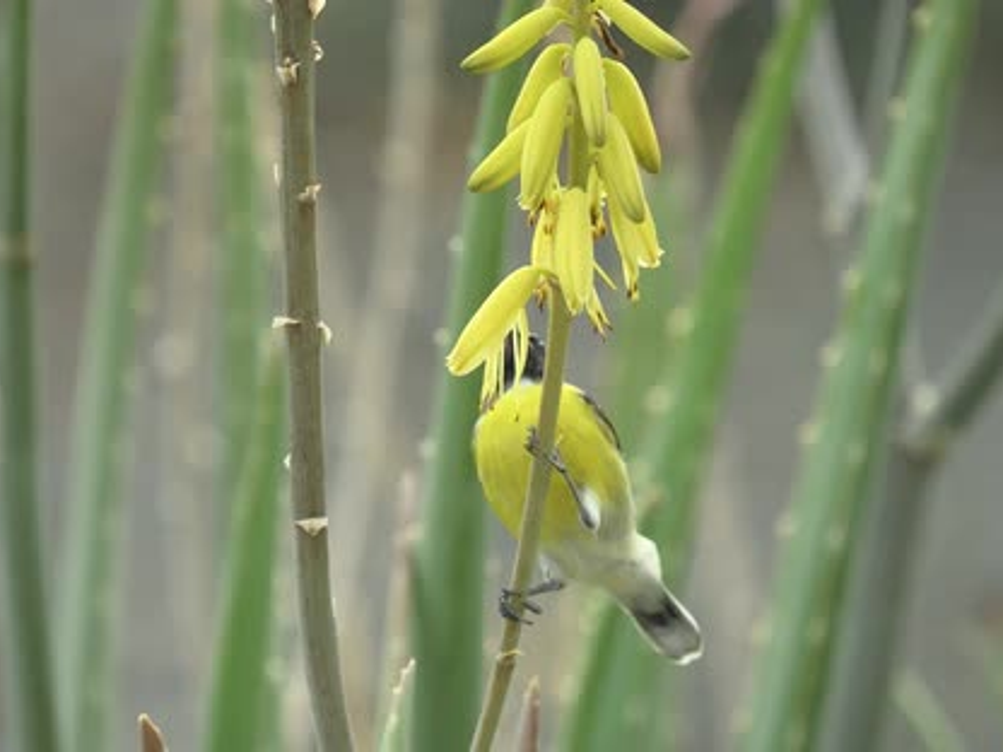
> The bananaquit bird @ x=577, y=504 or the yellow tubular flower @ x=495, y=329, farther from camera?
The bananaquit bird
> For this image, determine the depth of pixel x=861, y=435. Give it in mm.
1065 mm
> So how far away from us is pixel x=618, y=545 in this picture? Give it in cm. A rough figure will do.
83 cm
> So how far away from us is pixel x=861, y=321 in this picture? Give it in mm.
1085 mm
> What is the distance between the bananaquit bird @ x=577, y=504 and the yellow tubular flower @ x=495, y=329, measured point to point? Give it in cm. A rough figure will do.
16 cm
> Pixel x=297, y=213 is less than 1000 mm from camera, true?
Yes
